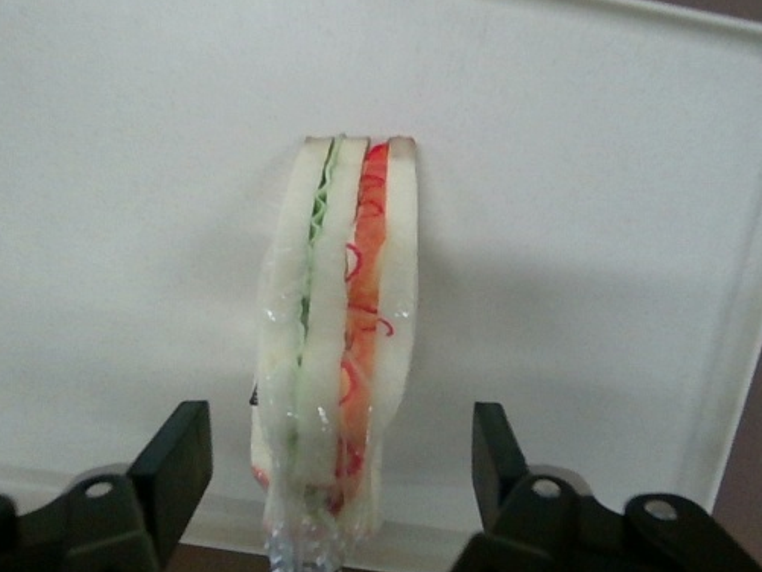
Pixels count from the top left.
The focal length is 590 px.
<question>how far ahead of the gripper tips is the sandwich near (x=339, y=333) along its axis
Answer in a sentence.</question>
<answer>The sandwich near (x=339, y=333) is 1.9 centimeters ahead.</answer>
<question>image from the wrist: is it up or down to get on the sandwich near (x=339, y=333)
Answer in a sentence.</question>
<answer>It's up.</answer>
